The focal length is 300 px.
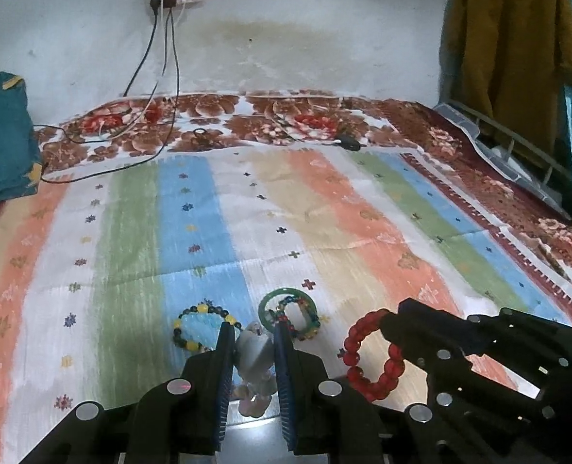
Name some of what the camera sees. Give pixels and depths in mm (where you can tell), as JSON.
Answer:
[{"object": "striped bedspread", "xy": [131, 249], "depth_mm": 420}, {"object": "green bangle", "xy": [290, 311]}]

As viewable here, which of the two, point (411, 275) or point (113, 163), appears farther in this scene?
point (113, 163)

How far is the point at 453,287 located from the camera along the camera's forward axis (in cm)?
44.7

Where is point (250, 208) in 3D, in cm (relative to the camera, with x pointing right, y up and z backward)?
(-6.4, 4.3, -54.1)

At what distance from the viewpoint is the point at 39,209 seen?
469 millimetres

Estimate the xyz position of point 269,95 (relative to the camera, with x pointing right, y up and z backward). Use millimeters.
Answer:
(-46, 474, -960)

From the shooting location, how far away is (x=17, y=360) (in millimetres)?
229

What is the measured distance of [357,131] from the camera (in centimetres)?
93.1

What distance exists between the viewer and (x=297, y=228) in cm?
50.6

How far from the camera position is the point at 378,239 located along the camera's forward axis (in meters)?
0.51

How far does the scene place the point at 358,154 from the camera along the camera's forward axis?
82.6cm

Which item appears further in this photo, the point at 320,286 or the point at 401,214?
the point at 401,214

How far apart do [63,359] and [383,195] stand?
2.197 ft

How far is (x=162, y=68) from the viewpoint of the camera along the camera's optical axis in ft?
2.67

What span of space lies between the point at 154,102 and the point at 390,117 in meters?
0.84

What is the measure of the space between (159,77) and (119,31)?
227 millimetres

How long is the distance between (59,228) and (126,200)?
14.6 cm
